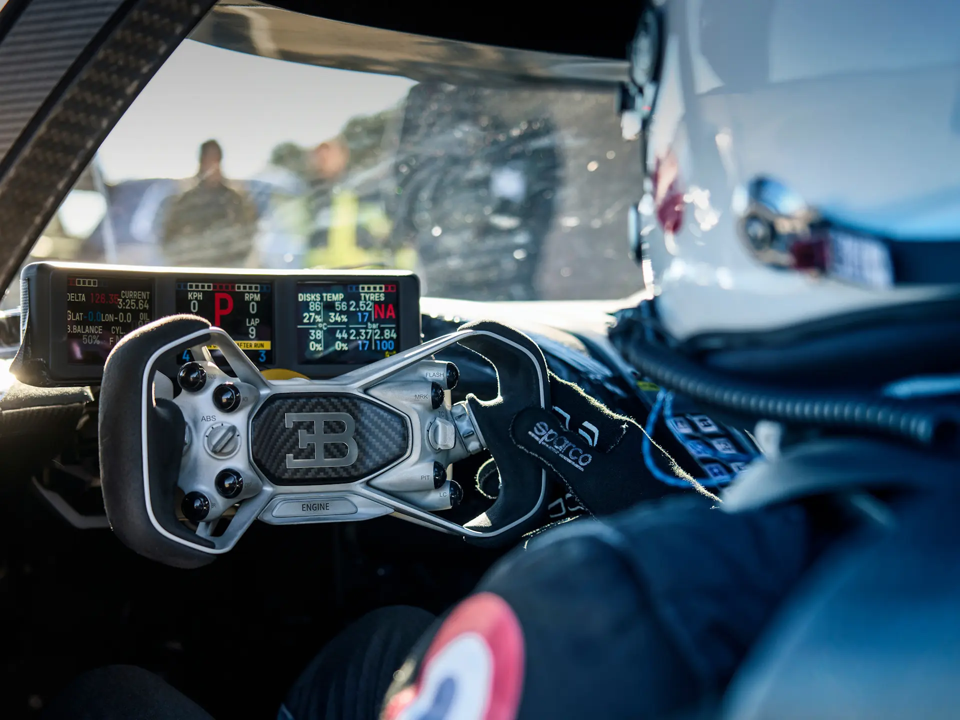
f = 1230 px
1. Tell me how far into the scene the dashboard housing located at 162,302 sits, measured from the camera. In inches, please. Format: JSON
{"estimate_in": 34.8}
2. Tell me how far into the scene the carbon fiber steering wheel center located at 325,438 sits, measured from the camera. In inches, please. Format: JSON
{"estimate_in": 31.6}
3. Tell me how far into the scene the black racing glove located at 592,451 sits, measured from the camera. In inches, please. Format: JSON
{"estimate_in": 29.9}
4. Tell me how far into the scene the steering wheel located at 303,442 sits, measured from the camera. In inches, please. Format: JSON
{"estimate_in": 31.4}
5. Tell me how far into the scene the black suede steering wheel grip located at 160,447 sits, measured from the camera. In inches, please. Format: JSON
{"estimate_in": 28.4}
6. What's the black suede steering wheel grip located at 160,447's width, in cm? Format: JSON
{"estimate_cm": 4.6}
